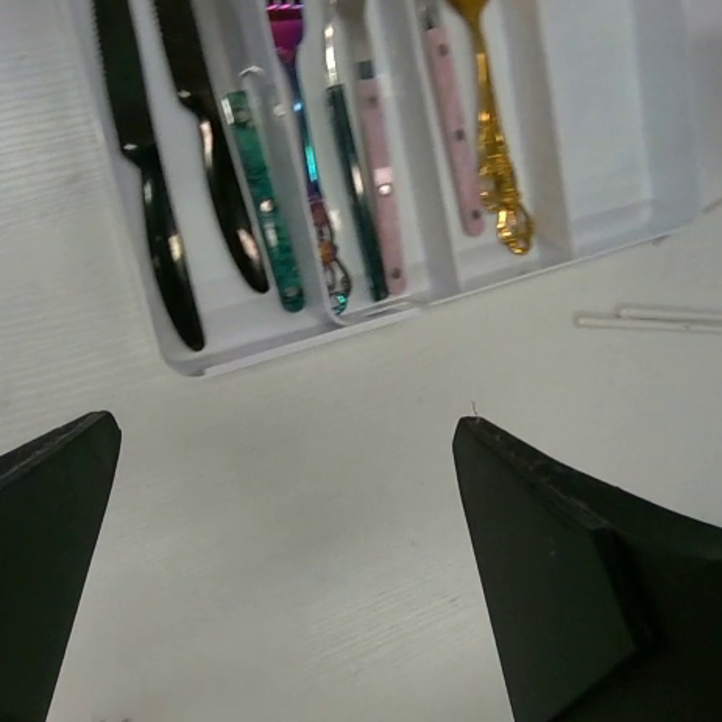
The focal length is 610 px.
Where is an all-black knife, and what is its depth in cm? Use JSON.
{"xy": [113, 11], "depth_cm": 28.1}
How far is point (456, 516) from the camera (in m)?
0.391
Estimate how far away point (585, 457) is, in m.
0.421
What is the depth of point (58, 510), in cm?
11.6
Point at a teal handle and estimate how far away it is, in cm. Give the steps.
Position in the image: (237, 102)
Endpoints: (232, 92), (297, 310)
Size in pixels = √((297 - 232)² + (310 - 92)²) = 227 px
Actual size ≈ 11.4 cm
Distance = focal length · actual size / size in pixels = 610 · 11.4 / 227 = 30.6 cm
